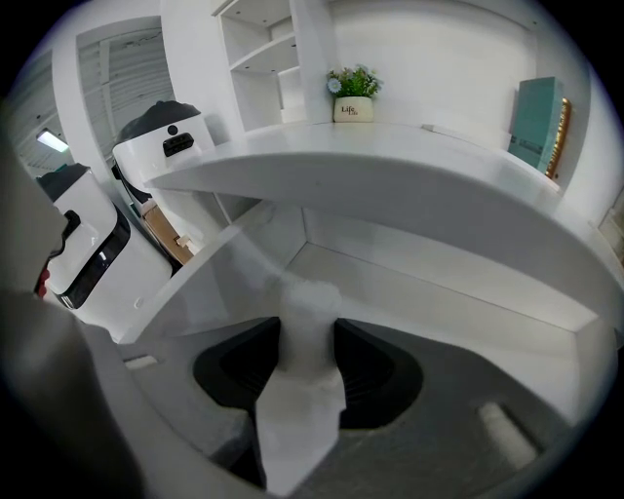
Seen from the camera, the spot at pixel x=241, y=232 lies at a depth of 106 mm.
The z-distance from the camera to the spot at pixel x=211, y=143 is 629 mm.
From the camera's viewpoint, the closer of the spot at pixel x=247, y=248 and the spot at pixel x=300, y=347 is the spot at pixel x=300, y=347.
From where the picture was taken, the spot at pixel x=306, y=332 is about 89 mm away.
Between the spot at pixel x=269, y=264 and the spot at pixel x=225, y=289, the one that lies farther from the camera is the spot at pixel x=269, y=264.
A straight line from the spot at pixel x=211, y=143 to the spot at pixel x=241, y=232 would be 921 mm long.
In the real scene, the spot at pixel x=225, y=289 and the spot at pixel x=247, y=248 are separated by 38 mm, point to point.
